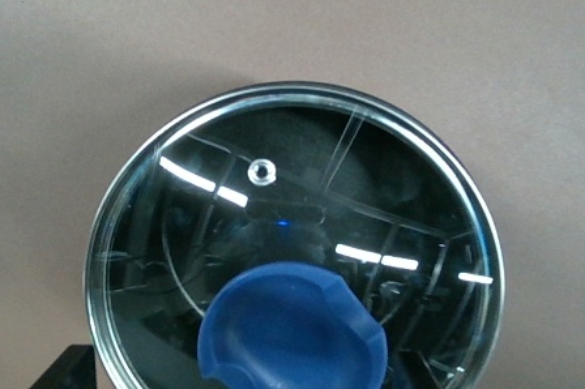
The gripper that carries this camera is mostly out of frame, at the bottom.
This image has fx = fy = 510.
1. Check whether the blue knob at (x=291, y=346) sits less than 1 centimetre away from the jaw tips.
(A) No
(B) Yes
(A)
